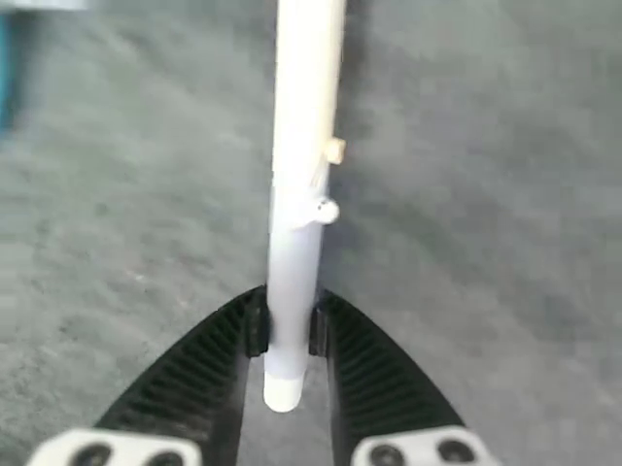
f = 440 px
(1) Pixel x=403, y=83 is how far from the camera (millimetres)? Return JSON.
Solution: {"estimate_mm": 99}
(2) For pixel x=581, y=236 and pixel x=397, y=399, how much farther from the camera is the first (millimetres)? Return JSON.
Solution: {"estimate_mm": 25}
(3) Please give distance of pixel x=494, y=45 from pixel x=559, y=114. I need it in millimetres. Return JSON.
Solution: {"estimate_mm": 23}
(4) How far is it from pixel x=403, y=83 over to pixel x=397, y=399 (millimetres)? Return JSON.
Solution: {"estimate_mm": 68}
